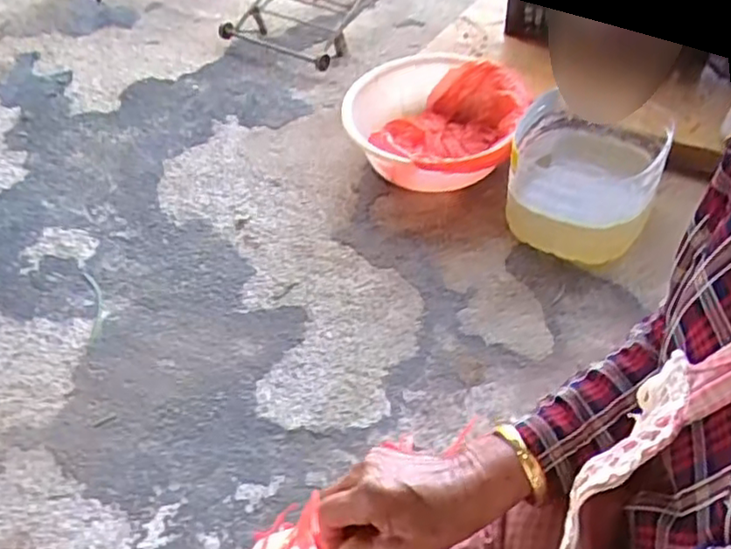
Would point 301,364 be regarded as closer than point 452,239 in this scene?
Yes

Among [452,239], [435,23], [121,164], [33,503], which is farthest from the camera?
[435,23]

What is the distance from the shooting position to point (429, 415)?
3.365 feet

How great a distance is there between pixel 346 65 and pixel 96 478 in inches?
43.76

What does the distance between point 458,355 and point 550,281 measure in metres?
0.223

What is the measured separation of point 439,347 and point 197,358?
0.407 meters

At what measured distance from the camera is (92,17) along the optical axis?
1.877 metres

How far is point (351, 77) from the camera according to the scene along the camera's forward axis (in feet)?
5.400

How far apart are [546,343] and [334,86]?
827 millimetres

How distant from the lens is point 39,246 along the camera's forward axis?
134.0cm

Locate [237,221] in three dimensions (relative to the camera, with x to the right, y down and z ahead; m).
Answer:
(-0.255, -0.105, 1.336)

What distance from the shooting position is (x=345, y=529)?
47.6 cm

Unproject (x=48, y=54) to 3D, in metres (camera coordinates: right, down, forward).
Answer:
(-0.860, -0.597, 1.821)

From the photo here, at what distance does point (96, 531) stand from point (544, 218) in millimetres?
879

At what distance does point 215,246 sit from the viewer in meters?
1.290

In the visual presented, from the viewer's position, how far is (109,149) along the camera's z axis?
1.511 m

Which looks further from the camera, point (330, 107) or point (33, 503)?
point (330, 107)

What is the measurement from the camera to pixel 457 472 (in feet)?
1.533

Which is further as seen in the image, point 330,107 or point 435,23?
point 435,23

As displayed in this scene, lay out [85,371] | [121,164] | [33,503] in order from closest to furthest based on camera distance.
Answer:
1. [33,503]
2. [85,371]
3. [121,164]

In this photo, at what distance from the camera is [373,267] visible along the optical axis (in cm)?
122.9

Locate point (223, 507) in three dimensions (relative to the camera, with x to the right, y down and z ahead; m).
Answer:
(-0.204, 0.335, 0.965)

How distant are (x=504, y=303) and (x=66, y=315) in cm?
78.3
